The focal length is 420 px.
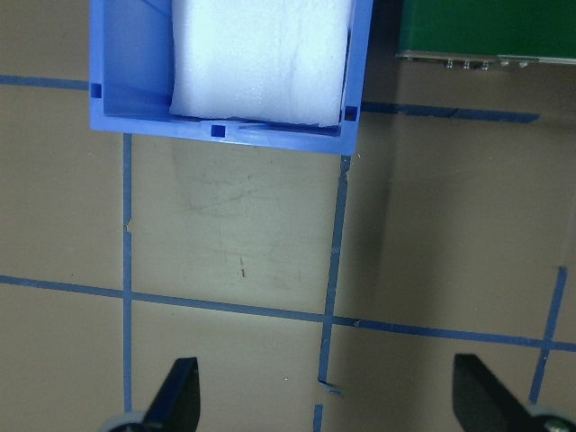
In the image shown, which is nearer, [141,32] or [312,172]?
[141,32]

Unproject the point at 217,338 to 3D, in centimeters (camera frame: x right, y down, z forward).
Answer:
(-8.8, 14.6, 49.3)

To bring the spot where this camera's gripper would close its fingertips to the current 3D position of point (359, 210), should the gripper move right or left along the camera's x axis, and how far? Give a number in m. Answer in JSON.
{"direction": "right", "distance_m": 0.060}

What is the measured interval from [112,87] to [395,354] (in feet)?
1.295

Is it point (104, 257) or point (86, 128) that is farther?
point (104, 257)

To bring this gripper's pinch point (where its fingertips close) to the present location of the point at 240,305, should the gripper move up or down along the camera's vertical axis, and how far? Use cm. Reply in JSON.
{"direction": "down", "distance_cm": 4.6}

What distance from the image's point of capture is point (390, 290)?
459 millimetres

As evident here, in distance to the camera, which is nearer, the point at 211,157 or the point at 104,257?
the point at 211,157

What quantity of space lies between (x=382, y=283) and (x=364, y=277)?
0.069 ft

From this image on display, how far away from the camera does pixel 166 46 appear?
40.4cm

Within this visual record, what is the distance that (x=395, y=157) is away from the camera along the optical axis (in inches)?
16.84

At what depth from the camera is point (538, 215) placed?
0.426m

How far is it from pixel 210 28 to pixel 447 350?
423 mm

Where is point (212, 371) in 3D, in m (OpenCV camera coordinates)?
(-0.096, 0.189, 0.503)

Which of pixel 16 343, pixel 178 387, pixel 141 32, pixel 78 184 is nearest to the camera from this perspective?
pixel 178 387

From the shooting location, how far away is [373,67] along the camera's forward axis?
411 millimetres

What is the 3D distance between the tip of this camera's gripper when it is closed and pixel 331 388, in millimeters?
364

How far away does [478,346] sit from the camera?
1.520 ft

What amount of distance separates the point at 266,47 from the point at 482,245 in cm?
29.9

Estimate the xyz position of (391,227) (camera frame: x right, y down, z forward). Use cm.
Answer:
(10.7, 1.3, 44.4)

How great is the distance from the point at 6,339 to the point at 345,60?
1.728 ft

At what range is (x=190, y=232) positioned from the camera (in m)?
0.468

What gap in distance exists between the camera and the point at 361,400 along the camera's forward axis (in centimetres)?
49.2

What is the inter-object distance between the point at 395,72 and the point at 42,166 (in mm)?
397

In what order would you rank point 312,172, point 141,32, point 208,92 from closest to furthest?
point 141,32 < point 208,92 < point 312,172

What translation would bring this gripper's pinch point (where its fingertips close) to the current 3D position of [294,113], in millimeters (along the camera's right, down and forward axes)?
(-9, -157, 244)

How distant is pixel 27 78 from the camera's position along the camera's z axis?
449mm
